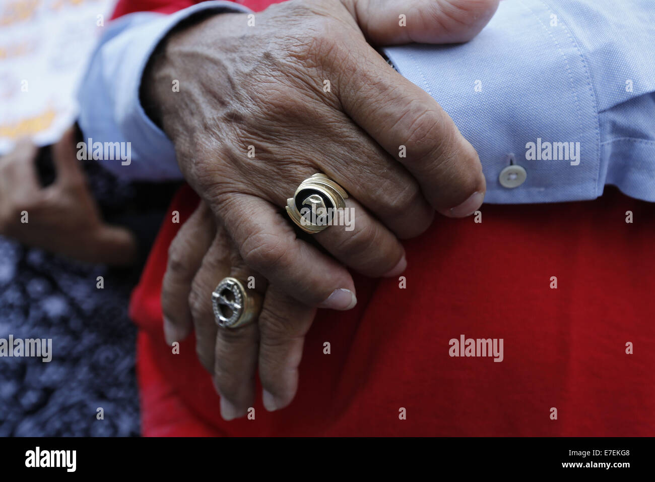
Which of the silver ring with cross emblem at x=235, y=303 and the gold ring with black stone at x=316, y=203 is at the greater distance from the camera? Return JSON.
=> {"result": "silver ring with cross emblem"}
Please give distance of the silver ring with cross emblem at x=235, y=303 from the gold ring with black stone at x=316, y=203. Give it in inches. Return JSON.
=> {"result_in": 2.4}
Determine whether the point at x=544, y=176 is located at a distance greater than 5 inches from the camera. Return JSON.
=> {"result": true}
depth of the point at x=320, y=282
Give it in inches. Return JSON.
=> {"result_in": 8.6}
What is the Euclidean distance between the point at x=544, y=176 and the point at x=320, y=282? Give it in inches. Return JSON.
=> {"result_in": 3.7}
